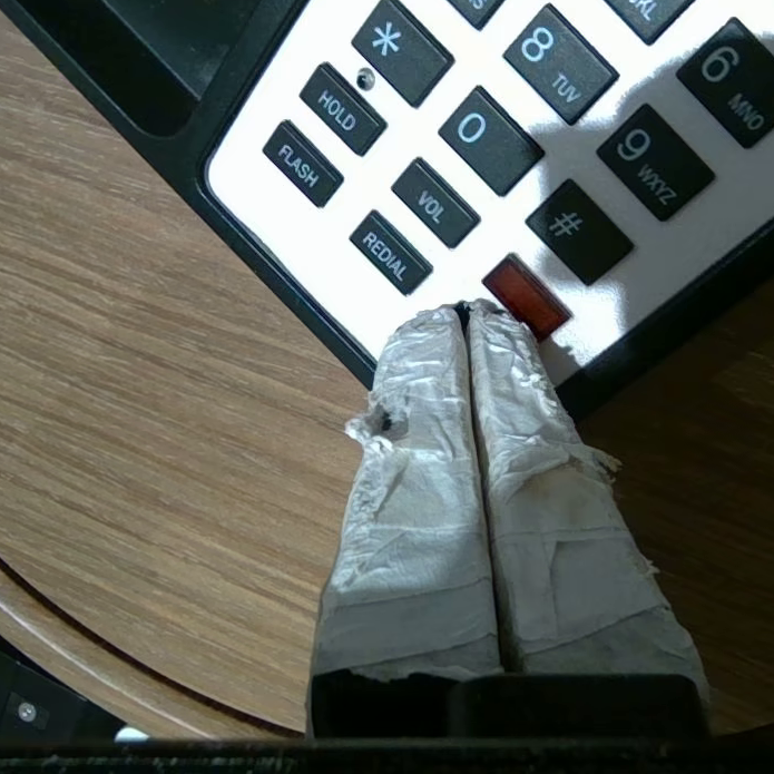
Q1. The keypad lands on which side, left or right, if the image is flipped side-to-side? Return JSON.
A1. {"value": "left"}

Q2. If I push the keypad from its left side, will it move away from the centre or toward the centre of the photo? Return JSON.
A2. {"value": "away from the centre"}

